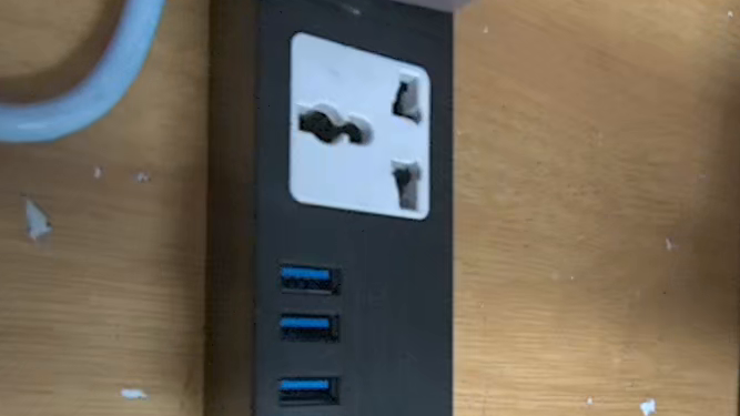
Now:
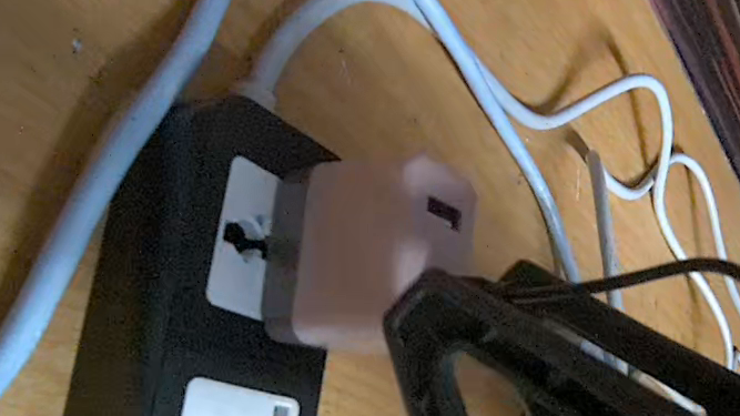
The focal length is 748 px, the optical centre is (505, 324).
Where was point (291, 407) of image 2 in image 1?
[420, 78]
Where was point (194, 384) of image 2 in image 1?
[299, 40]
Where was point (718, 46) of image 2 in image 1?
out of view
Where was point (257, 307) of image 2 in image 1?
out of view
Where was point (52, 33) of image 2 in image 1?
out of view
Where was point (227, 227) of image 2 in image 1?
out of view
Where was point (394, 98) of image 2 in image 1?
out of view
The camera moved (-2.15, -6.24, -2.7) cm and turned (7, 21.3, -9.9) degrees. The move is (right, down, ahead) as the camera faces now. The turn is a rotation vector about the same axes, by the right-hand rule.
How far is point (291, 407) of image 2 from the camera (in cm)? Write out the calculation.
In image 1: (420, 78)
Lens distortion: small, but non-square pixels can throw off triangulation
Depth by eye ≈ 19.2 cm
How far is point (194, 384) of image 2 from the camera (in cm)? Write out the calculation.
In image 1: (299, 40)
Lens distortion: small, but non-square pixels can throw off triangulation
Depth by eye ≈ 16.8 cm
